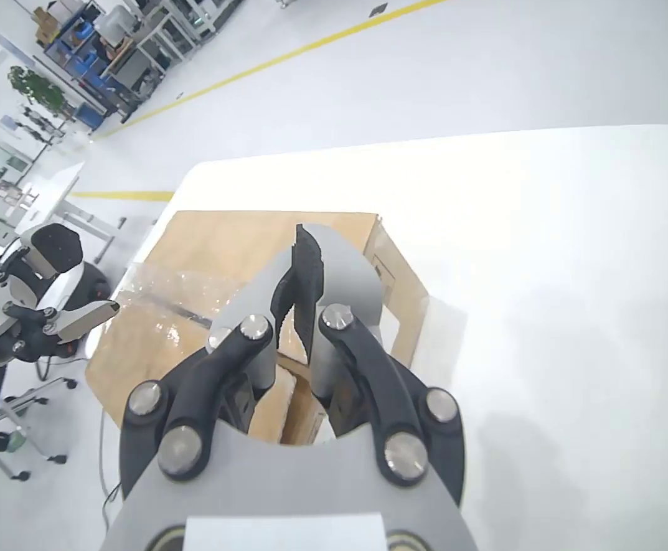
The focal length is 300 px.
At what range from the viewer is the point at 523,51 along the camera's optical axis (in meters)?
1.197

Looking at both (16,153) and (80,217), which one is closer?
(80,217)

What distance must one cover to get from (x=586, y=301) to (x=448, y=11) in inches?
77.79

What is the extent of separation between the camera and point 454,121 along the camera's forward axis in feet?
4.017

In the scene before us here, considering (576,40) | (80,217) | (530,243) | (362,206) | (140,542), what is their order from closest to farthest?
(140,542) < (530,243) < (362,206) < (576,40) < (80,217)

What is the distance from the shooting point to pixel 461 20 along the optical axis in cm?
145.4

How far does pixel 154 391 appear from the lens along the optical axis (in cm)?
6.9

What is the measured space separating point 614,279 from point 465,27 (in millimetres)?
1739

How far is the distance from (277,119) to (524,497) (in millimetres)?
2154

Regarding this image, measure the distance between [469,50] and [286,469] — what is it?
71.10 inches

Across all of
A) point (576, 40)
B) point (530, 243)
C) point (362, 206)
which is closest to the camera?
point (530, 243)

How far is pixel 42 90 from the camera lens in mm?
3799

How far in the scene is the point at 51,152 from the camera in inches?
175.82

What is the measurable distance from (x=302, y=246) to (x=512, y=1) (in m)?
1.997

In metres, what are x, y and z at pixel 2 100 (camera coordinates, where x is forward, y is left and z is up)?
(3.920, 5.623, 2.940)

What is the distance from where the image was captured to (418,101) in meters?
1.368

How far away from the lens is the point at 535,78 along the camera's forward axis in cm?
112.2

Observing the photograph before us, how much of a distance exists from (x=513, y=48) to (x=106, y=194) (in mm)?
3803

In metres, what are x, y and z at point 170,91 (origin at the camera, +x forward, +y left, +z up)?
(3.638, 2.256, 2.510)

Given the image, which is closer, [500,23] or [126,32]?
[500,23]

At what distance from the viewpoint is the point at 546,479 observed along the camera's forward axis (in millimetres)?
248

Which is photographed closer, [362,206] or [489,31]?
[362,206]

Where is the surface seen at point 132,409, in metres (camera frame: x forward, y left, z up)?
(0.064, 0.046, -0.031)
